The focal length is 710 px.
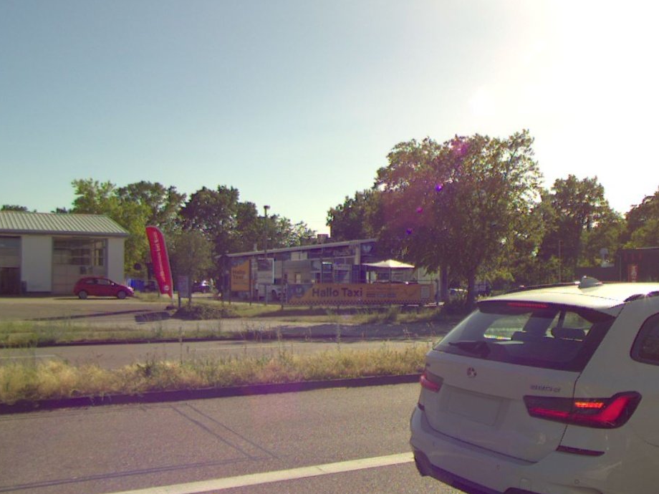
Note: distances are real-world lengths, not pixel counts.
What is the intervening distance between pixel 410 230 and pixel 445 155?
15.9 ft

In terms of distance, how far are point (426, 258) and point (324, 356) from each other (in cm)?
2193

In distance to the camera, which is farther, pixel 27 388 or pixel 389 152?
pixel 389 152

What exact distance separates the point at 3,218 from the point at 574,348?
57.0 meters

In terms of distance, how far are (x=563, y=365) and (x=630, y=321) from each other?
0.50 metres

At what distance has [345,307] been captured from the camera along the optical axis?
112 ft

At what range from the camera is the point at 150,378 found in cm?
864

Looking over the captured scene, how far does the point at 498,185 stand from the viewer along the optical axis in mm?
32751

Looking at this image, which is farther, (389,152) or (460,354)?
(389,152)

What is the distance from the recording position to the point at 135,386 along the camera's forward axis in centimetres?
838

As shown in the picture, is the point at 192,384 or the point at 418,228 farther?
the point at 418,228

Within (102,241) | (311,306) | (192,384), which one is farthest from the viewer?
(102,241)

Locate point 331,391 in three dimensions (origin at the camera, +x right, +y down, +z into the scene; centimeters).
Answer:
(4, 175, 884)

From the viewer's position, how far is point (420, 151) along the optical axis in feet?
111

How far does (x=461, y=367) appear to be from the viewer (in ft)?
12.7

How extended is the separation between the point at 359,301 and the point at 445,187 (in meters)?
6.92

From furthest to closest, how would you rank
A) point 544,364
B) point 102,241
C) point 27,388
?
point 102,241
point 27,388
point 544,364

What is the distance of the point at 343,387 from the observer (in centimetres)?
910

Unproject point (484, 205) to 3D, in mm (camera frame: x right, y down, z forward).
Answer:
(7006, -1768, 31281)

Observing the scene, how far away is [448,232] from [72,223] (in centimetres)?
3398

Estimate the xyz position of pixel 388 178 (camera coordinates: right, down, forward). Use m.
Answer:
(2.75, -2.98, 32.01)

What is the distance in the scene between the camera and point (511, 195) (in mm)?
33295

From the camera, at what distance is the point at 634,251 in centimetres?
7553
